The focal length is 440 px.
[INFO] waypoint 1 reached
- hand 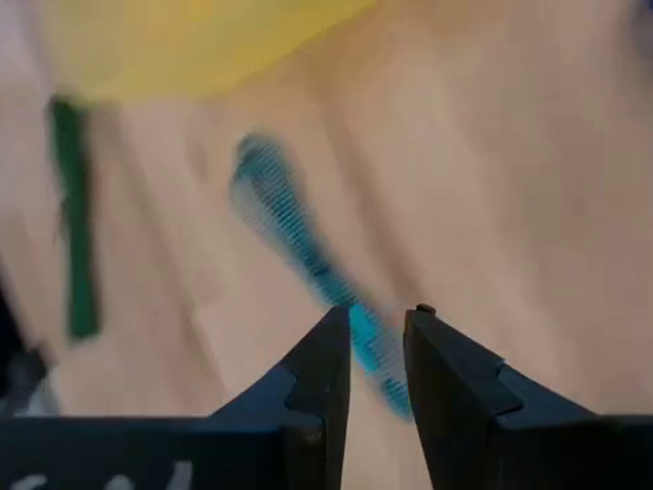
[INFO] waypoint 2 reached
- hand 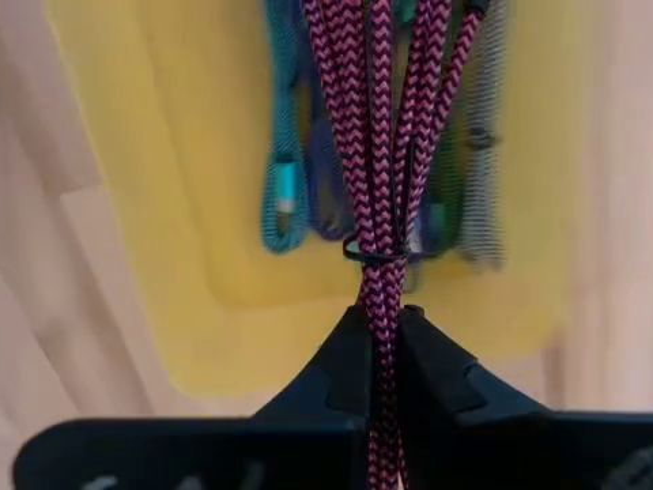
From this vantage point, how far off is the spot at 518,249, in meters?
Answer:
~0.255m
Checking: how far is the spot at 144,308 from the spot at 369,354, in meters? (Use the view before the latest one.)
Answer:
~0.161m
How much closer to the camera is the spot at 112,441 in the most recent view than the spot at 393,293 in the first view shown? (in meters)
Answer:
0.168m
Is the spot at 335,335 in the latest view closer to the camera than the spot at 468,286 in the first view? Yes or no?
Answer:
Yes
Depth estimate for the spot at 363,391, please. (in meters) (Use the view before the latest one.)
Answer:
~0.222m
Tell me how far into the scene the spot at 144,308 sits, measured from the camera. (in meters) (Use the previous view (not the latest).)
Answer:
~0.293m
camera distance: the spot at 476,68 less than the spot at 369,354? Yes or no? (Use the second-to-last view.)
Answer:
Yes
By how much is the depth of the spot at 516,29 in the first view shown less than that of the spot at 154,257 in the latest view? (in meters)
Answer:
0.089m
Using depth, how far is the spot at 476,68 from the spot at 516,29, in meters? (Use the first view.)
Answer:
~0.019m
